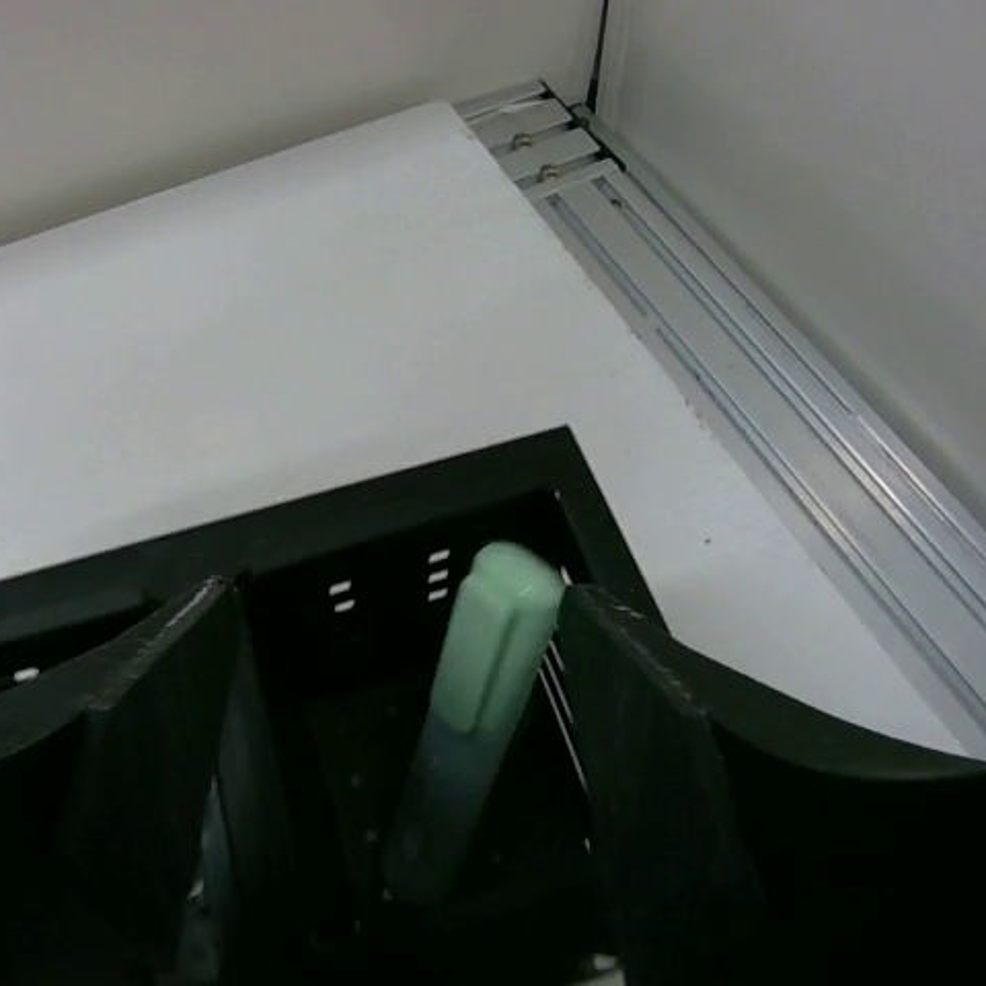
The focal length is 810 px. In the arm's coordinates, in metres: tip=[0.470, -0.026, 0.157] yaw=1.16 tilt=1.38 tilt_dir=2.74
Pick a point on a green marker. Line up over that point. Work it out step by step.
Green marker: at (508, 600)
Spot straight below the gripper: (409, 760)
Error right in the image ≈ 0.024 m
Error up in the image ≈ 0.012 m
Image right, in the arm's axes = (cos(yaw), sin(yaw)) = (cos(1.16), sin(1.16)) = (0.399, 0.917)
Image up, in the arm's axes = (-sin(yaw), cos(yaw)) = (-0.917, 0.399)
Move = error right · image right + error up · image up = 0.024 · (0.399, 0.917) + 0.012 · (-0.917, 0.399) = (-0.001, 0.027) m
Goal = tip + move = (0.470, -0.026) + (-0.001, 0.027) = (0.469, 0.001) m
Distance to move = √((-0.001)² + 0.027²) = 0.027 m
Lined up to begin with (within 0.02 m)? 0.027 ≥ 0.02, so no
